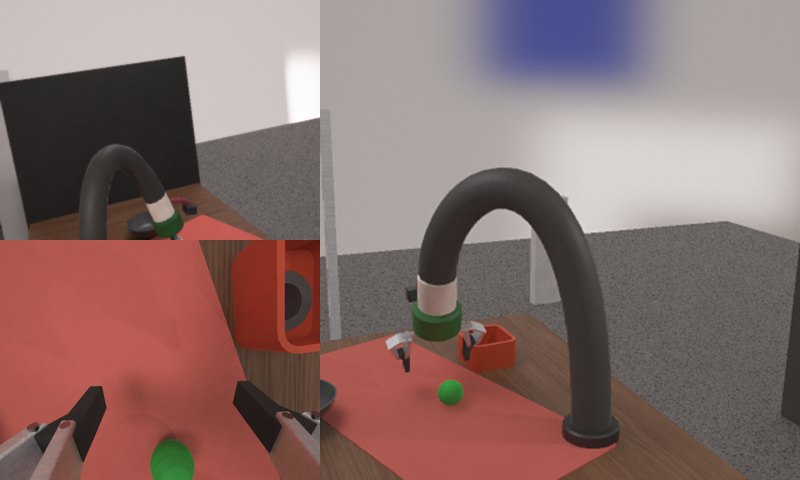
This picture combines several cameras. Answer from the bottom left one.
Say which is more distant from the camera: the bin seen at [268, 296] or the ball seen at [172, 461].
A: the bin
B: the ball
B
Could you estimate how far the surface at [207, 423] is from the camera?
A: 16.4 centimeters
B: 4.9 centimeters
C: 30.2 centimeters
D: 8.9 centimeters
A
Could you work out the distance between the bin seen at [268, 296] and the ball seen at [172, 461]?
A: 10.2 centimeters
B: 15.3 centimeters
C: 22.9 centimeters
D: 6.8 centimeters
B
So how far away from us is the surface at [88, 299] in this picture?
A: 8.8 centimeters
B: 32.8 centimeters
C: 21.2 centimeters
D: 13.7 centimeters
D
